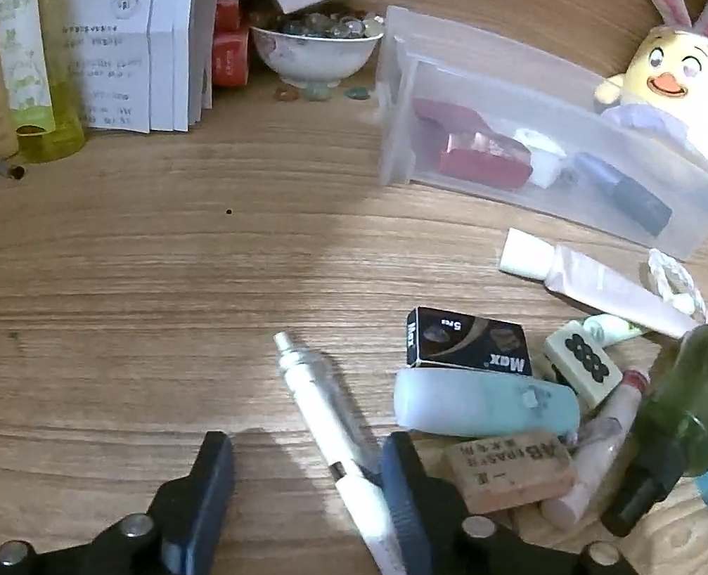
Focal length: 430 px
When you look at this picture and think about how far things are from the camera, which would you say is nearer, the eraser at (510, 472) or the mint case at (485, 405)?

The eraser

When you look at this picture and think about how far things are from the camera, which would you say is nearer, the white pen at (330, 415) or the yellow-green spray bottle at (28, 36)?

The white pen

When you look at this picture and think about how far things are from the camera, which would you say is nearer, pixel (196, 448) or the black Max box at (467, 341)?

Pixel (196, 448)

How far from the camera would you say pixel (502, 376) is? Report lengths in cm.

About 14.5 centimetres

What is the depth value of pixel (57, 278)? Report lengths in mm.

About 157 millimetres

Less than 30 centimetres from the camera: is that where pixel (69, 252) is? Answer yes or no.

Yes

